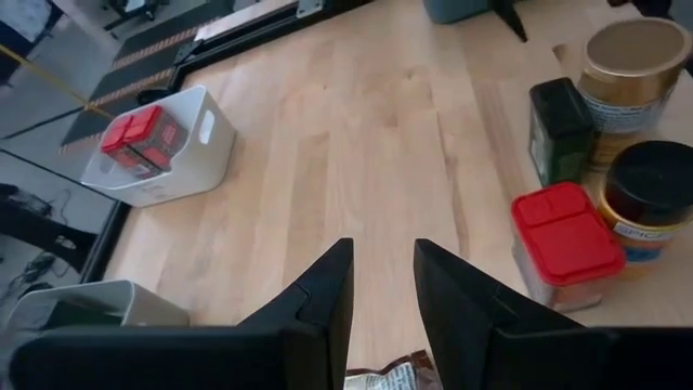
The point at (499, 166) or the point at (64, 243), farther from camera?
Answer:
It's the point at (64, 243).
How far away does the point at (612, 250) sit from the point where this was shot?
Answer:
It's about 8.0 in away.
how far is it the point at (104, 189) to the point at (83, 196)
Answer:
Close to 91.3 in.
Based on this photo, what's the distance between the point at (436, 106) and the point at (499, 166)?
Answer:
I get 4.6 in.
